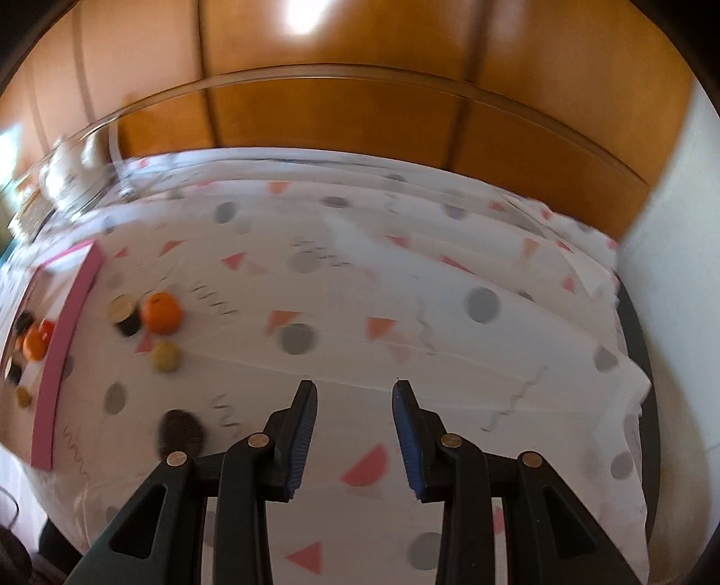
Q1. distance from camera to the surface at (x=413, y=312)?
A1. About 0.245 m from the camera.

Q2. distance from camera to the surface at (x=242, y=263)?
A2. About 0.271 m from the camera.

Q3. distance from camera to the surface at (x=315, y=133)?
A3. About 0.347 m from the camera.

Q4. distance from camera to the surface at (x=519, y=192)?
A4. About 0.345 m from the camera.

